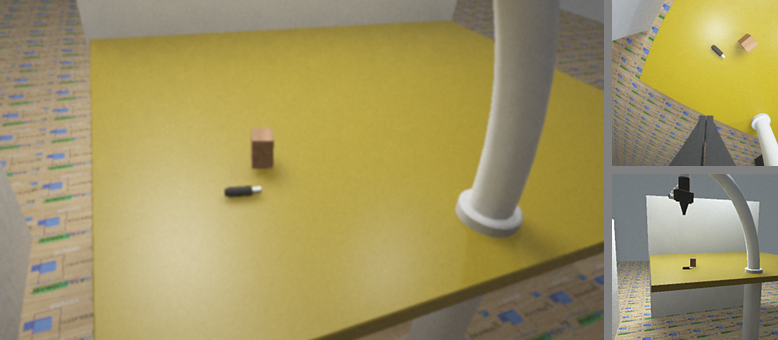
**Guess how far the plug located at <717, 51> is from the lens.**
0.38 m.

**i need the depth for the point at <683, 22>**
0.37 m.

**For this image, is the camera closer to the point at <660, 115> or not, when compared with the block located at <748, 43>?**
No.

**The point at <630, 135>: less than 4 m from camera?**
Yes.

